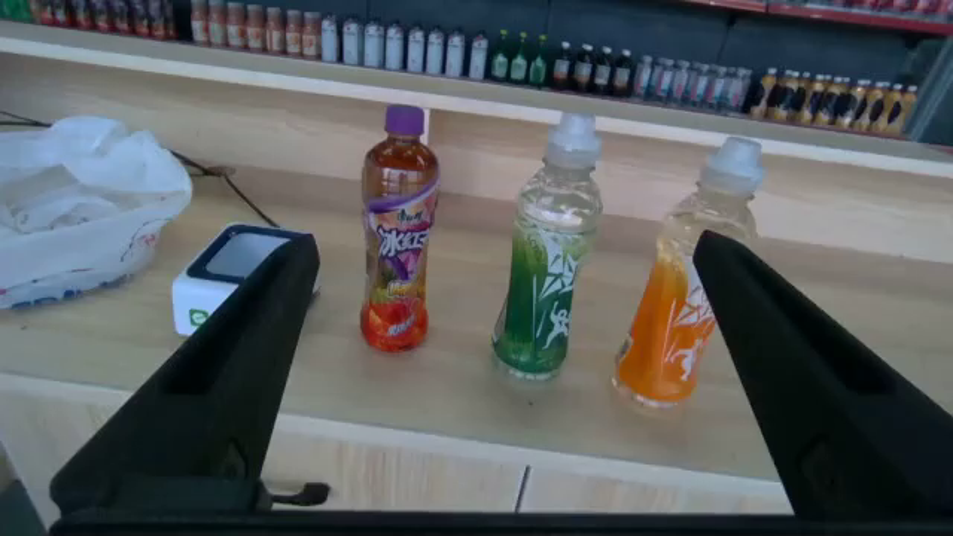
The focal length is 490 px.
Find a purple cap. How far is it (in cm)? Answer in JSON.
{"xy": [404, 121], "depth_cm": 33.3}
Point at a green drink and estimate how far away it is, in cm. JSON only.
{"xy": [545, 250], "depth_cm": 34.6}
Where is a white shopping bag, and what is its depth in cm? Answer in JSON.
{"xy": [75, 201], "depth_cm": 55.9}
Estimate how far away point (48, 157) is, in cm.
55.0
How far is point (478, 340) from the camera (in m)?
0.494
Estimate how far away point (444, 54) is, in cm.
206.0
